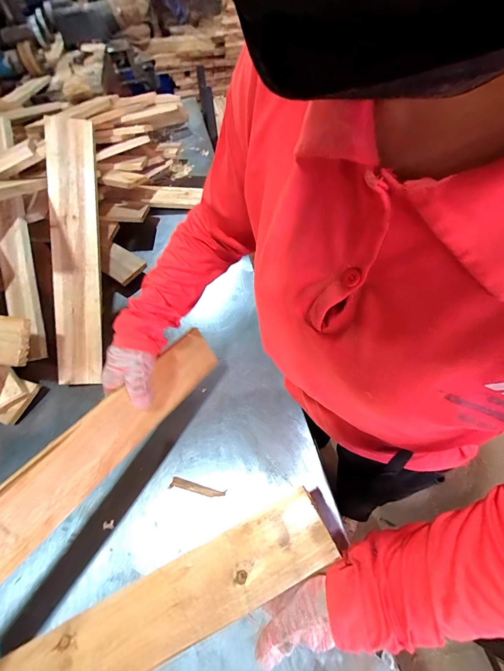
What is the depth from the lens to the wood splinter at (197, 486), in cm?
44.3
